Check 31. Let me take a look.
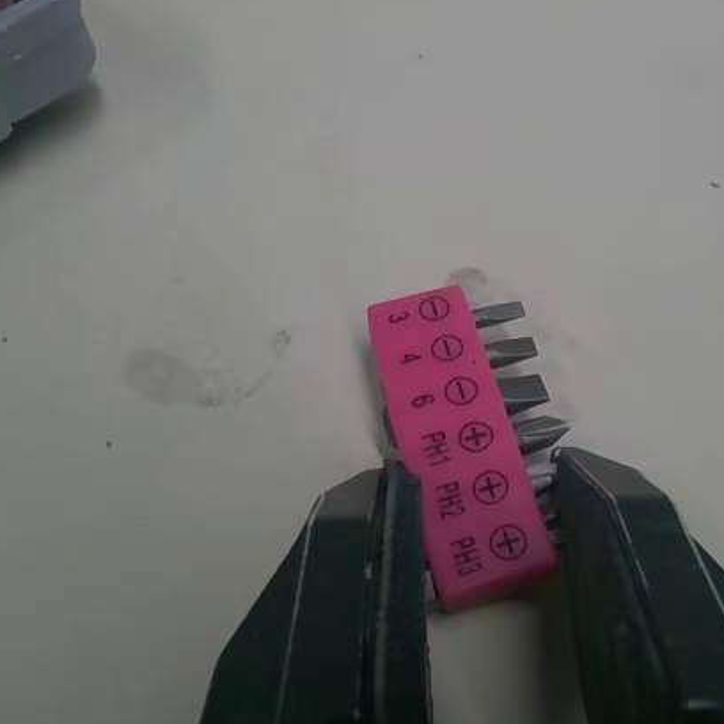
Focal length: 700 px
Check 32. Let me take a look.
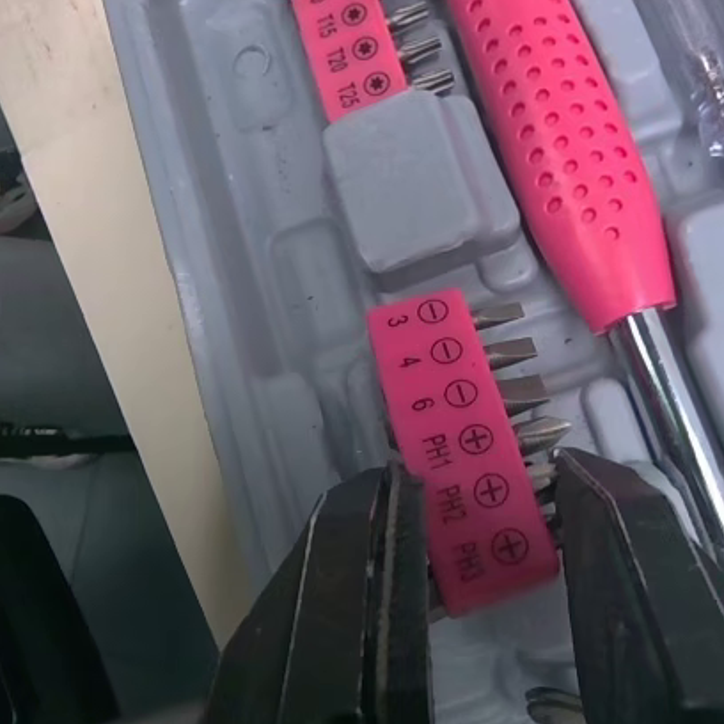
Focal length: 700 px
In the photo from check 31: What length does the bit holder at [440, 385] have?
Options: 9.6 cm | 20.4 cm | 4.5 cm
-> 4.5 cm
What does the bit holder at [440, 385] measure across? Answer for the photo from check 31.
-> 1.6 cm
